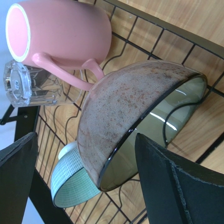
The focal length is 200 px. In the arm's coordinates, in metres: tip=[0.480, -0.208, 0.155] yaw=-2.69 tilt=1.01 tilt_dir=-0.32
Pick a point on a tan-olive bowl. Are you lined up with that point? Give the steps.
Tan-olive bowl: pixel (124, 102)
Spot straight below the gripper: (87, 139)
Gap right in the image ~ 0.025 m
Gap up in the image ~ 0.030 m
Image right, in the arm's axes = (cos(yaw), sin(yaw)) = (cos(-2.69), sin(-2.69)) = (-0.900, -0.436)
Image up, in the arm's axes = (-sin(yaw), cos(yaw)) = (0.436, -0.900)
Move = gap right * image right + gap up * image up = 0.025 * (-0.900, -0.436) + 0.030 * (0.436, -0.900) = (-0.009, -0.038) m
Goal = tip + move = (0.480, -0.208) + (-0.009, -0.038) = (0.471, -0.246) m
Distance to move = sqrt((-0.009)**2 + (-0.038)**2) = 0.039 m
Lined up (within 0.02 m)? 0.039 >= 0.02, so no
